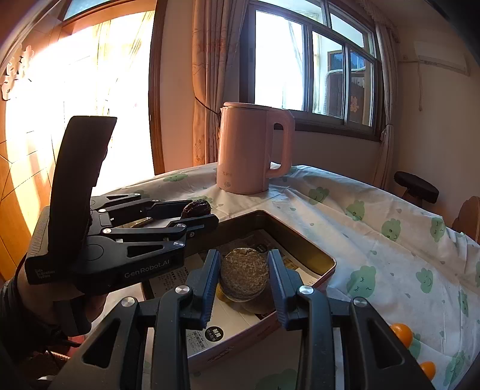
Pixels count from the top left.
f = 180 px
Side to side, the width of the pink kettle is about 7 in.
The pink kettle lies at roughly 17 in from the camera.
